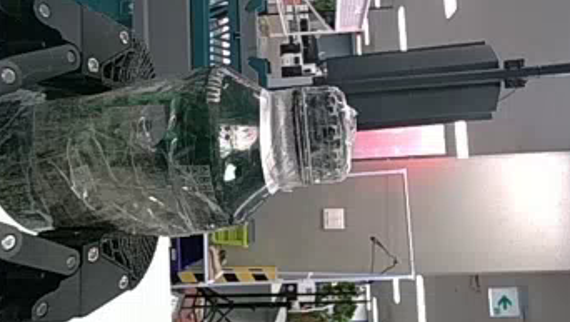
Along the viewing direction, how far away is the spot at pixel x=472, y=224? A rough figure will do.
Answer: 212 cm
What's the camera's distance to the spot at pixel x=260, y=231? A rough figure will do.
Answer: 227 cm
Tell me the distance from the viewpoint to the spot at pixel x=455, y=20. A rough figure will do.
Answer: 398 cm
